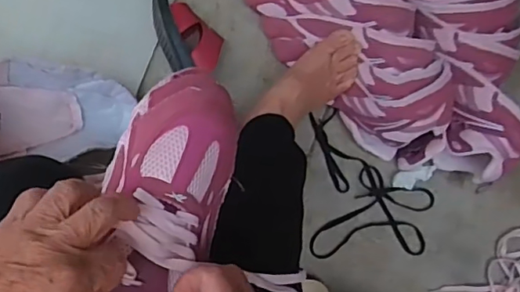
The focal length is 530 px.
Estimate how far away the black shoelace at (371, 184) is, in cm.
84.4
